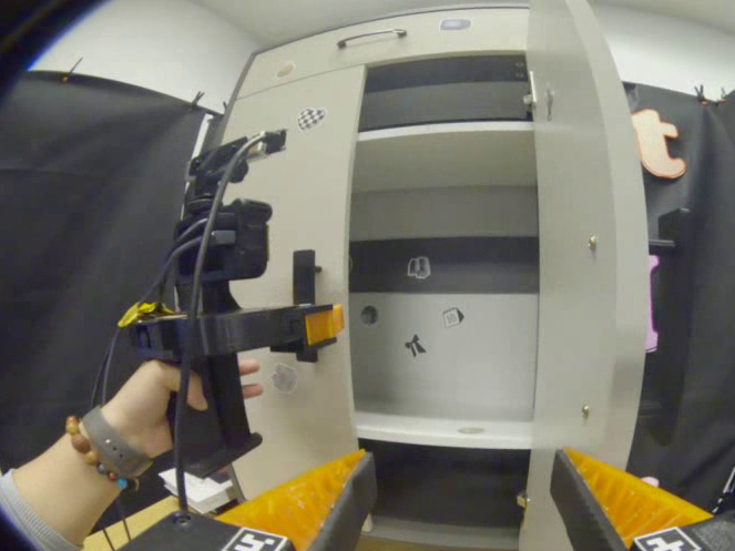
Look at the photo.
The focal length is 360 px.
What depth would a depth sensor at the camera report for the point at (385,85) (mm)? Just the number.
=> 531
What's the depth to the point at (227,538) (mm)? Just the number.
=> 66
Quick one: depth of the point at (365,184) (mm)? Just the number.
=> 665
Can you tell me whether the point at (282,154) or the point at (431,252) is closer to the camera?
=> point at (282,154)
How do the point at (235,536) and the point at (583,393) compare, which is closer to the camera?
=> point at (235,536)
